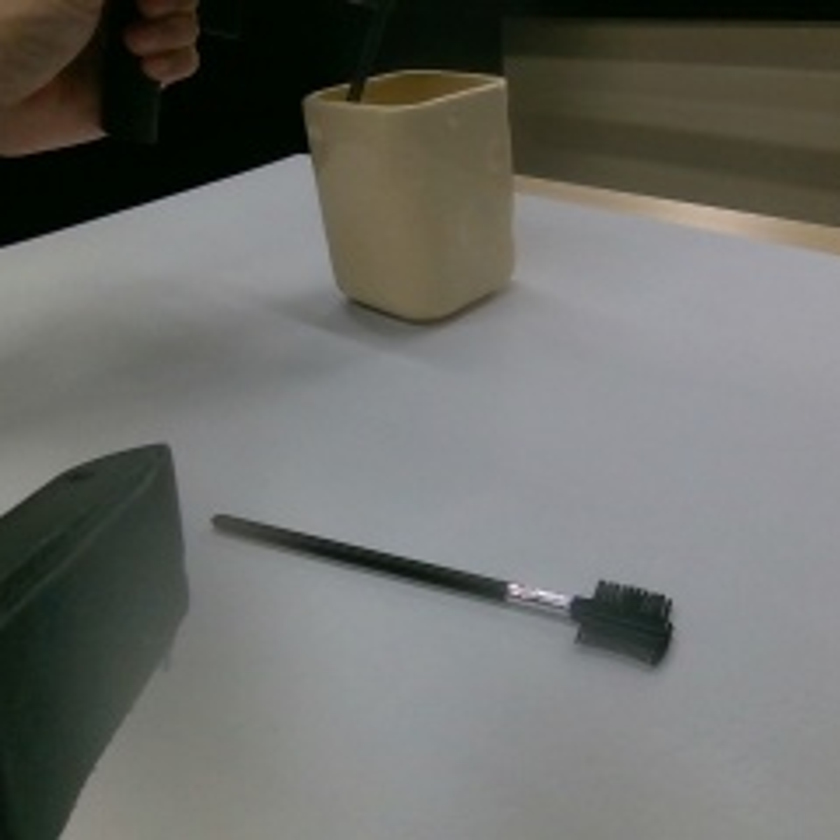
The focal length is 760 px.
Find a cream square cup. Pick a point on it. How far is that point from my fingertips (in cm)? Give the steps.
Where the fingertips would meet: at (541, 477), depth ≈ 11.2 cm
Cream square cup: at (414, 152), depth ≈ 34.5 cm
Forward = object depth − fingertip depth = 34.5 − 11.2 = 23.3 cm
Right of the fingertips ≈ -3.9 cm
Down from the fingertips ≈ -13.1 cm
Total distance = √(forward² + right² + down²) = √(23.3² + (-3.9)² + (-13.1)²) = 27.0 cm
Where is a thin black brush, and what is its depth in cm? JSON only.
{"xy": [621, 617], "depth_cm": 21.9}
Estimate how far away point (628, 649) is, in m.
0.215
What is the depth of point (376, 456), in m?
0.302
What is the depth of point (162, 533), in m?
0.082
